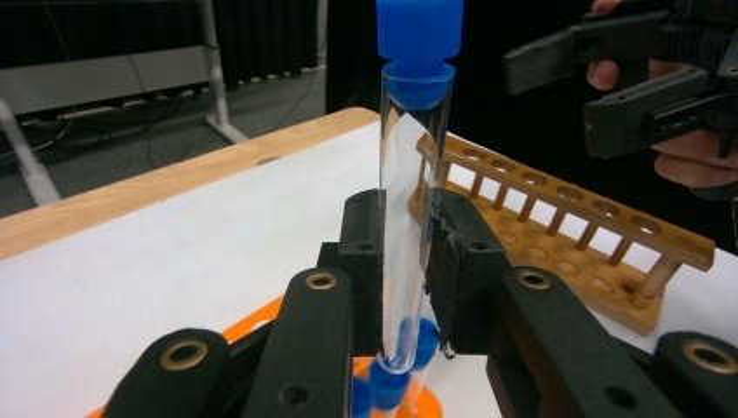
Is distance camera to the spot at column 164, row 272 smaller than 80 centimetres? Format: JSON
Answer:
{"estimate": true}
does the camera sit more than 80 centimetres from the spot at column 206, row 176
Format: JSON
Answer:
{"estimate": false}
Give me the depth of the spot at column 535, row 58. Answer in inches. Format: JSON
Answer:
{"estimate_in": 8.8}
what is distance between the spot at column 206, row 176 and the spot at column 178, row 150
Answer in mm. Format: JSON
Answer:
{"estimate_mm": 1379}
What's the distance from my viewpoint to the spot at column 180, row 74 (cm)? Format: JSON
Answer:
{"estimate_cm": 162.5}
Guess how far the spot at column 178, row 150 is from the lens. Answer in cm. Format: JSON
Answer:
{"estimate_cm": 167.4}
